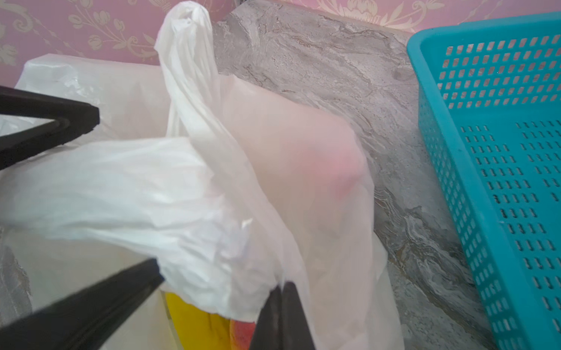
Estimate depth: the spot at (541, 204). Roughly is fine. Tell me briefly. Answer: Looks like 267 mm.
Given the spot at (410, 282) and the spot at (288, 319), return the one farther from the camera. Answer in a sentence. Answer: I think the spot at (410, 282).
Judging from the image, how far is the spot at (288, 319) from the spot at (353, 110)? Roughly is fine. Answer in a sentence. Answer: It's about 338 mm.
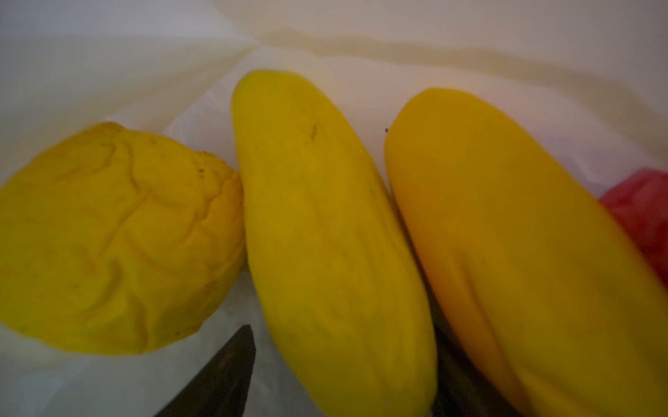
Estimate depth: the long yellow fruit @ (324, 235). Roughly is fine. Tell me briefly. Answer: Looks like 67 mm.
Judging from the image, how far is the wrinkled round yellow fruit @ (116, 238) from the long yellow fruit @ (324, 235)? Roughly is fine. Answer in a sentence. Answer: It's about 56 mm.
